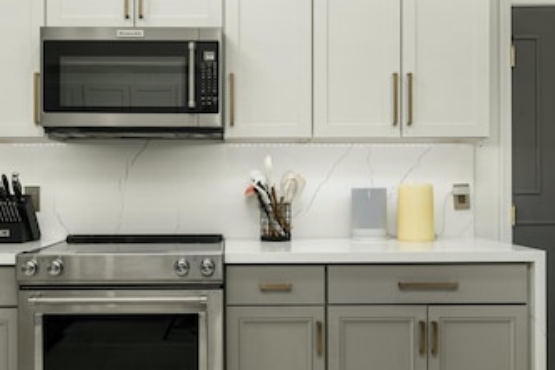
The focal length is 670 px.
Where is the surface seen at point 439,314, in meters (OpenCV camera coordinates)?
(0.62, 0.50, 2.69)

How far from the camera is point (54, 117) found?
2.74 m

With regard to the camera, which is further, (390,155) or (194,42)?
(390,155)

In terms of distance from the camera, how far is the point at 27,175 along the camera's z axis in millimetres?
3153

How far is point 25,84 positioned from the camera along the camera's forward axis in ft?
9.33

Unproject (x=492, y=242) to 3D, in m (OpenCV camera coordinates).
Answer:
(0.94, 0.26, 3.12)

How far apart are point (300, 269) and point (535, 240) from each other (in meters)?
1.48

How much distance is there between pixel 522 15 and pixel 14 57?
2446 millimetres

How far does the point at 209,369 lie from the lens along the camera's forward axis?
2.51 m

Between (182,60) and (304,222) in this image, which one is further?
(304,222)

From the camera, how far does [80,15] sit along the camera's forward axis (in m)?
2.87

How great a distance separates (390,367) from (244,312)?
23.9 inches

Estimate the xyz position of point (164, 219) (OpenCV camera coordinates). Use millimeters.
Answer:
(-548, 165, 3211)

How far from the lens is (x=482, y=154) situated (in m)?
3.45

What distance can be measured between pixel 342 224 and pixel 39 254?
4.87ft

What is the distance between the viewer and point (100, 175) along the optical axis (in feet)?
10.5

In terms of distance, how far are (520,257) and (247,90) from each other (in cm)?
129

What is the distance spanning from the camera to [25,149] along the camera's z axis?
3153 millimetres

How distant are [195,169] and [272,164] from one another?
1.22 ft

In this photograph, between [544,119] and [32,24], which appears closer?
[32,24]

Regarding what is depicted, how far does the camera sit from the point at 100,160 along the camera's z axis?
3.19 metres
